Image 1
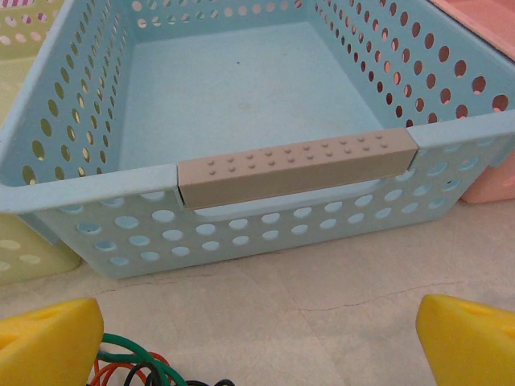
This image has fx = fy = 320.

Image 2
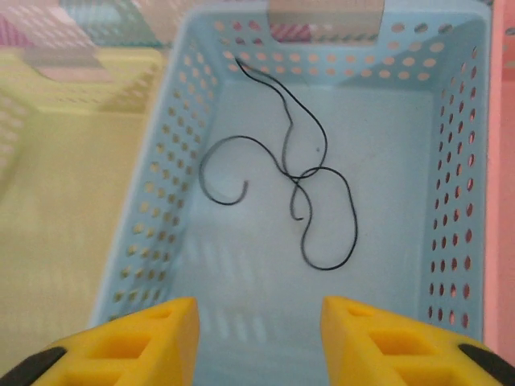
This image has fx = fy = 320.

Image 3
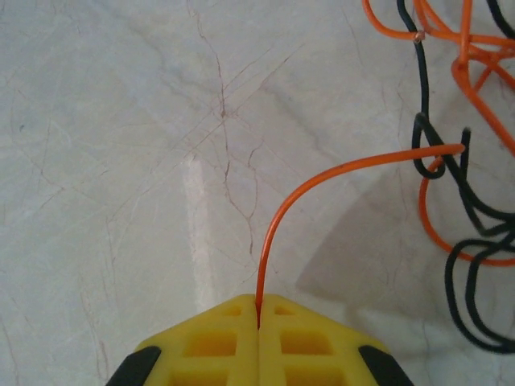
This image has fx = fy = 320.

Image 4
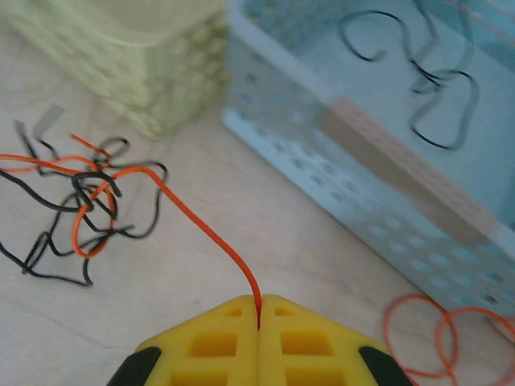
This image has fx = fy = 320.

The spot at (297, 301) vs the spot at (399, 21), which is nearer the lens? the spot at (297, 301)
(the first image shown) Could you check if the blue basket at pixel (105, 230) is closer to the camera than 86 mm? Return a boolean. false
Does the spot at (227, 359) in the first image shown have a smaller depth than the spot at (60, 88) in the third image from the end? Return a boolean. true
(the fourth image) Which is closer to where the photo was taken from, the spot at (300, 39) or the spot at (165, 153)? the spot at (165, 153)
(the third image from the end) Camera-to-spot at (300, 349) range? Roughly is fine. 234 mm
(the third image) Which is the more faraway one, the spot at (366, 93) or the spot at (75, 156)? the spot at (75, 156)
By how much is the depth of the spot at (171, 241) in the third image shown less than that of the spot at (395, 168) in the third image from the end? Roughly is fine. 141 mm
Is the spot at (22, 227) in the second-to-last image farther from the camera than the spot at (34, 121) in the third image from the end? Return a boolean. false
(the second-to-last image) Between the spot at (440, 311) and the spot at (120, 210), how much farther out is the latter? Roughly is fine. 33 mm
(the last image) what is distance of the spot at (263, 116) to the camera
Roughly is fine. 172 mm
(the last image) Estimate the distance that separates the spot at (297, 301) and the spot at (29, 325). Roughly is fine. 130 mm
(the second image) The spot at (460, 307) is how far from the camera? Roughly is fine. 169 mm
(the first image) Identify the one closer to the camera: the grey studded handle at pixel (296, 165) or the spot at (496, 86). the grey studded handle at pixel (296, 165)
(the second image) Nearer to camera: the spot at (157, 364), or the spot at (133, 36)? the spot at (157, 364)
